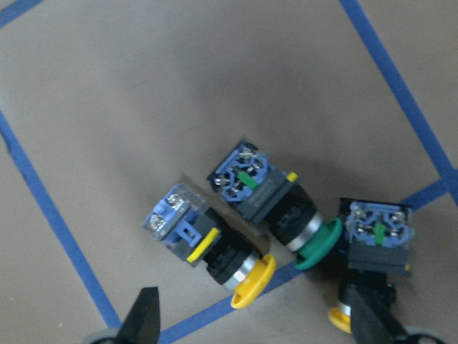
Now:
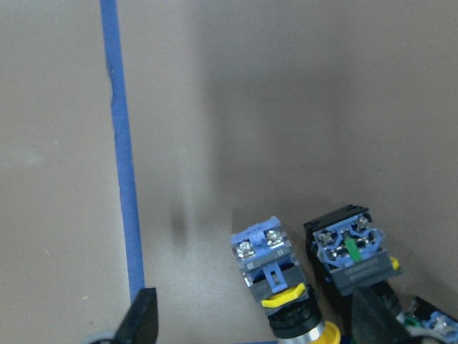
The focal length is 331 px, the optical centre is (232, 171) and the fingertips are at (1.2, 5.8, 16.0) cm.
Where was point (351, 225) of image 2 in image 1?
[236, 160]
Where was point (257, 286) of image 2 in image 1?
[177, 247]
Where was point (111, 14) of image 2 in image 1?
out of view
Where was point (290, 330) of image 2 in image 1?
[224, 272]
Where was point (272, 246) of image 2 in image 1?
[176, 208]
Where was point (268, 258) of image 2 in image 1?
[174, 220]
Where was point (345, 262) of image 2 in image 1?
[245, 194]
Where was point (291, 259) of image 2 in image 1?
[197, 212]
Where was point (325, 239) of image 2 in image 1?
[221, 181]
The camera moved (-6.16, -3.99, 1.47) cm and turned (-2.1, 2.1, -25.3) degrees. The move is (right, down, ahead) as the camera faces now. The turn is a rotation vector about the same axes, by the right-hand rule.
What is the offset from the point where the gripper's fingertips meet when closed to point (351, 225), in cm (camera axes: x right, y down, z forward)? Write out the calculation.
Same point in image 1: (236, 160)
Lens distortion: small
Without the rotation = (236, 160) rotated by (2.1, -2.1, 25.3) degrees = (231, 148)
Disparity in x = 231 - 351 = -120 px
Pixels from centre = 231 - 232 = -1 px
Depth = (focal length · move right - pixels from centre · move ahead) / disparity = (331 · (-6.16) - (-1) · 1.47) / (-120) = (-2038.96 - (-1.47)) / (-120) = -2037.49 / (-120) = 17.0 cm
Right of the camera = (x - centre x) · depth / focal length = (351 - 232) · 17.0 / 331 = 6.1 cm
Down from the camera = (y - centre y) · depth / focal length = (225 - 171) · 17.0 / 331 = 2.8 cm
Offset = (right, down, depth) - fingertips = (6.1, 2.8, 17.0) - (1.2, 5.8, 16.0) = (4.9, -3.0, 1.0) cm
Between the fingers? no
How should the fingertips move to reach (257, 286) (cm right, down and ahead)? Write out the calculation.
Same point in image 1: (177, 247)
Lens distortion: small
Without the rotation = (177, 247) rotated by (2.1, -2.1, 25.3) degrees = (140, 202)
Disparity in x = 140 - 257 = -117 px
Pixels from centre = 140 - 232 = -92 px
Depth = (focal length · move right - pixels from centre · move ahead) / disparity = (331 · (-6.16) - (-92) · 1.47) / (-117) = (-2038.96 - (-135.24)) / (-117) = -1903.72 / (-117) = 16.3 cm
Right of the camera = (x - centre x) · depth / focal length = (257 - 232) · 16.3 / 331 = 1.2 cm
Down from the camera = (y - centre y) · depth / focal length = (286 - 171) · 16.3 / 331 = 5.7 cm
Offset = (right, down, depth) - fingertips = (1.2, 5.7, 16.3) - (1.2, 5.8, 16.0) = (0.0, -0.1, 0.3) cm
Between the fingers? yes
